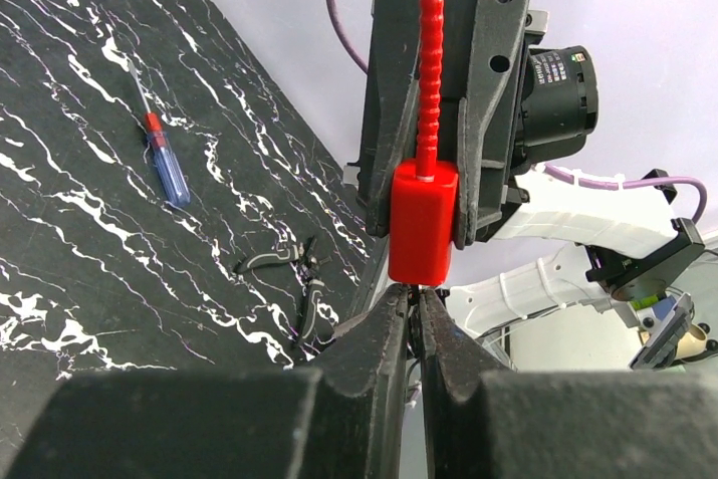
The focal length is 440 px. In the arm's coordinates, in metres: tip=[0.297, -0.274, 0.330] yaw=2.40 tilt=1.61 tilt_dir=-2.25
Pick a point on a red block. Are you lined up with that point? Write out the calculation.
Red block: pixel (422, 223)
Where the gripper would land if it went straight down: (3, 461)
Gap right in the picture ≈ -0.029 m (measured in the arm's xy plane; from this camera angle, the point appears right of the landing spot)
Gap up in the picture ≈ -0.004 m
Picture right, in the arm's axes = (cos(yaw), sin(yaw)) = (cos(2.40), sin(2.40)) = (-0.737, 0.675)
Picture up, in the arm's axes = (-sin(yaw), cos(yaw)) = (-0.675, -0.737)
Move = gap right · picture right + gap up · picture up = -0.029 · (-0.737, 0.675) + (-0.004) · (-0.675, -0.737) = (0.024, -0.017) m
New position = tip + move = (0.297, -0.274) + (0.024, -0.017) = (0.321, -0.291) m
Length of the move = √(0.024² + (-0.017)²) = 0.029 m
Lined up (within 0.02 m)? 0.029 ≥ 0.02, so no
